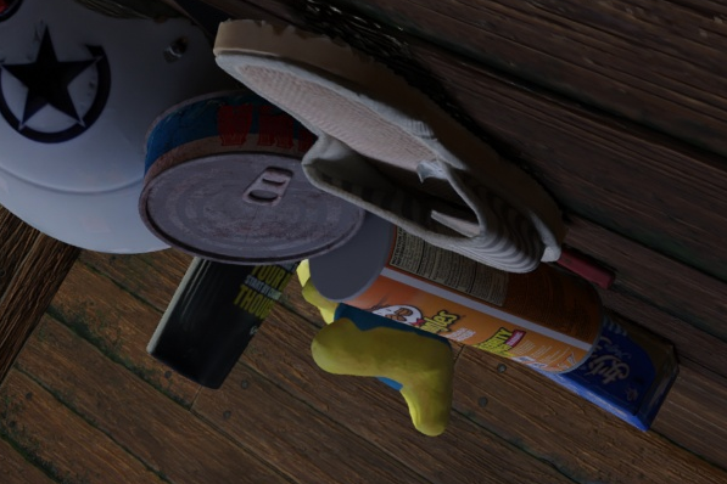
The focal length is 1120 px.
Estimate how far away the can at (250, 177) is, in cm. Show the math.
Opposite edges: (138, 211), (363, 211)
Real span across the line of sight ~ 13.2 cm
Span in the image = 363 - 138 = 225 px
Distance = focal length * real span / span in the image = 1120 * 13.2 / 225 = 65.7 cm
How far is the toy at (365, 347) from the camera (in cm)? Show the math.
Opposite edges: (296, 276), (453, 370)
Real span across the line of sight ~ 16.0 cm
Span in the image = sqrt((453 - 296)**2 + (370 - 276)**2) = 183 px
Distance = focal length * real span / span in the image = 1120 * 16.0 / 183 = 97.9 cm
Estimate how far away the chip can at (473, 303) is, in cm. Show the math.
Opposite edges: (311, 257), (592, 348)
Real span across the line of sight ~ 19.9 cm
Span in the image = sqrt((592 - 311)**2 + (348 - 257)**2) = 295 px
Distance = focal length * real span / span in the image = 1120 * 19.9 / 295 = 75.6 cm
